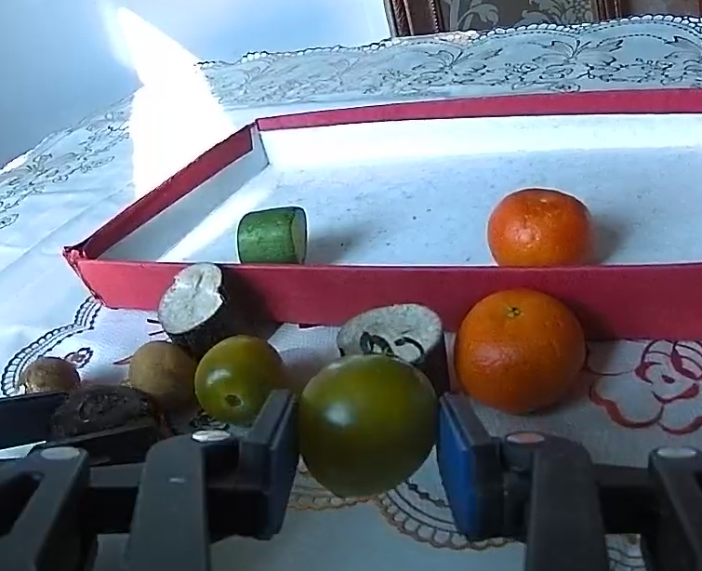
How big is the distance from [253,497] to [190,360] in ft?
0.59

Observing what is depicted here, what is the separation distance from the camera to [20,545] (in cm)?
6.5

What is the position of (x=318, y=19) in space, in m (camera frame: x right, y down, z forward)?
(-0.051, -0.399, 0.991)

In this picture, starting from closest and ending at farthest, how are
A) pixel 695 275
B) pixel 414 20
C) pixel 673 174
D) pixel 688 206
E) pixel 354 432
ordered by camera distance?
pixel 354 432
pixel 695 275
pixel 688 206
pixel 673 174
pixel 414 20

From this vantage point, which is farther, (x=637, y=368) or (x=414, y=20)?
(x=414, y=20)

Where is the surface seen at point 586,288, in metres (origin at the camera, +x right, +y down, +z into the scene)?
(0.080, 0.002, 0.226)

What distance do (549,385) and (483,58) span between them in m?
0.49

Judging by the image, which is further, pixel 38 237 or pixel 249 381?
pixel 38 237

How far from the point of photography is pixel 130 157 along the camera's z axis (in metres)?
0.58

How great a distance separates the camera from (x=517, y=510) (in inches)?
3.78

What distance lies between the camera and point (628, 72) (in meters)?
0.50

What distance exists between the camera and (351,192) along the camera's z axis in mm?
407

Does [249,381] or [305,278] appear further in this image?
[305,278]

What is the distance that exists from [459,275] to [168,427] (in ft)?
0.41

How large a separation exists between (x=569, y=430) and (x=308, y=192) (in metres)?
0.25

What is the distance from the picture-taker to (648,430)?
20.1cm

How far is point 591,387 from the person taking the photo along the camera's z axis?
0.22 metres

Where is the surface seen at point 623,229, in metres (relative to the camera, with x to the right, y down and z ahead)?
(0.124, -0.025, 0.299)

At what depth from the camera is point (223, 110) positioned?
646mm

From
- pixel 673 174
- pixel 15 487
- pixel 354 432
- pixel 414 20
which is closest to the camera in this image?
pixel 15 487

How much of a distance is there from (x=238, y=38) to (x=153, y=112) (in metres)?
0.33

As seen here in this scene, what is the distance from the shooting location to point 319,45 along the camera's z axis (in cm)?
100.7

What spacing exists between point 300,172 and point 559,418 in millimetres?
283
